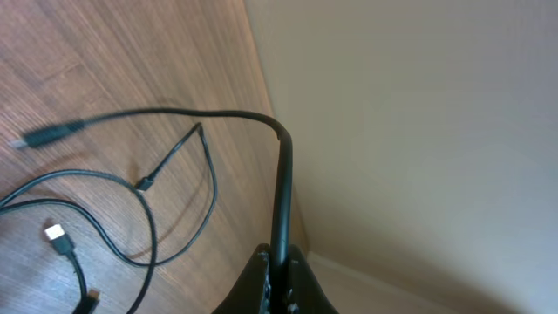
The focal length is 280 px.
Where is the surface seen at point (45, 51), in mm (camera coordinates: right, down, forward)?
(-213, -97, 255)

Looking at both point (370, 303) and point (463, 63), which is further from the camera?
point (370, 303)

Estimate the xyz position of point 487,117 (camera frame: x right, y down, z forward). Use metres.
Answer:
(0.309, -0.060, 0.415)

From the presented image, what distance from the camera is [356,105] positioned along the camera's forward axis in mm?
513

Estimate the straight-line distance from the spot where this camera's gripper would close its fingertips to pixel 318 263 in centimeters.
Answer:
105.6

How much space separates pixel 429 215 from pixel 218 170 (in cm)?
47.0

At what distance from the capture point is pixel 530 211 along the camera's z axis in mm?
495

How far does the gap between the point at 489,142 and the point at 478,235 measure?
0.267 m

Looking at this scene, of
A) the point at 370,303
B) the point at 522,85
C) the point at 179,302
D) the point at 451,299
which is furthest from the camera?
the point at 370,303

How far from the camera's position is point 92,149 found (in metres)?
0.309

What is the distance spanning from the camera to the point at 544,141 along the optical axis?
15.82 inches

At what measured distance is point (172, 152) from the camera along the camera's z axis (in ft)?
1.335

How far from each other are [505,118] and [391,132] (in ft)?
0.542

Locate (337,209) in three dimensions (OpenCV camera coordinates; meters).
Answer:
(0.163, 0.146, 0.794)

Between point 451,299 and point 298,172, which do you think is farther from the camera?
point 451,299

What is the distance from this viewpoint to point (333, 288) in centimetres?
100.1

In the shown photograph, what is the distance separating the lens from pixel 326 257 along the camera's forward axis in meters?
1.065

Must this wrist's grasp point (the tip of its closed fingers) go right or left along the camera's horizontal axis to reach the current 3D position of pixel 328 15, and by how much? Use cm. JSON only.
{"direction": "right", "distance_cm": 7.4}

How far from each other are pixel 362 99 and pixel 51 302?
51.0 centimetres

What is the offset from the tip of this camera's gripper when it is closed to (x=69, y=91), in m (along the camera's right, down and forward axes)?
(-0.208, -0.100, 0.183)

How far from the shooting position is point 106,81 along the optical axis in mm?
307

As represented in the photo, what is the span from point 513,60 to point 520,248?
422 millimetres

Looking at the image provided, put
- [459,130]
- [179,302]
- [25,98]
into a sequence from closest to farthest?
[25,98], [459,130], [179,302]

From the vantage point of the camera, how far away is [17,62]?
0.241 metres

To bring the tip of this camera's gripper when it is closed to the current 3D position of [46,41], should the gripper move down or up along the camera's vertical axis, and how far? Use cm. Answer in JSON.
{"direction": "up", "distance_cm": 13.9}

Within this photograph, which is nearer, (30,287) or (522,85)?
(30,287)

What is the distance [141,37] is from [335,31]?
0.275 meters
